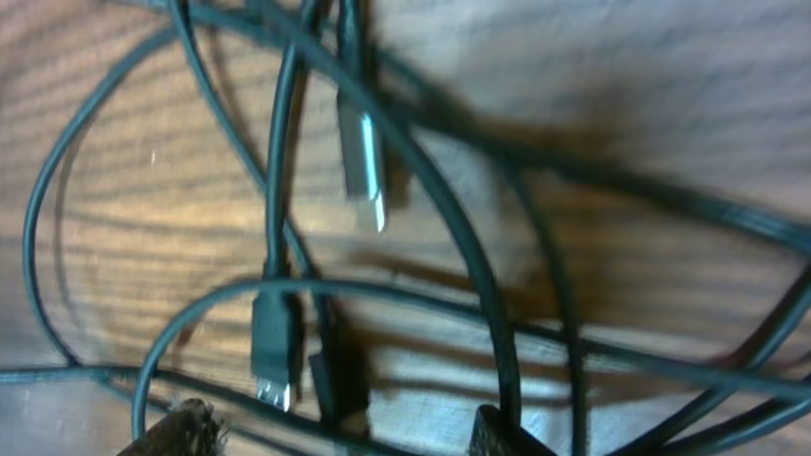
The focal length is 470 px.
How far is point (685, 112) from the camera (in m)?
0.088
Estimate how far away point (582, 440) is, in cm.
11.4
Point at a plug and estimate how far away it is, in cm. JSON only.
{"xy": [275, 307], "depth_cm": 13.1}
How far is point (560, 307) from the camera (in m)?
0.107
